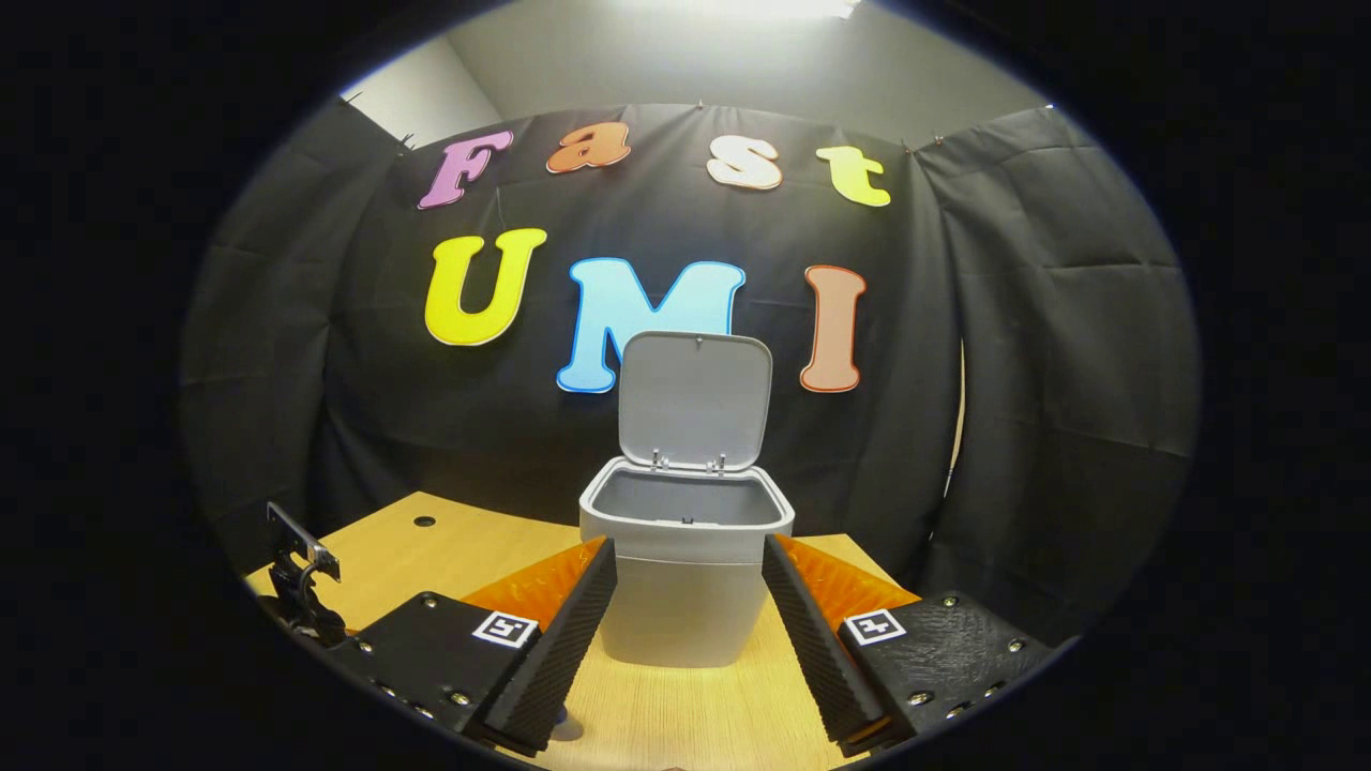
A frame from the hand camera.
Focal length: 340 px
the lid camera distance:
42.2 cm
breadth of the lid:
18.9 cm
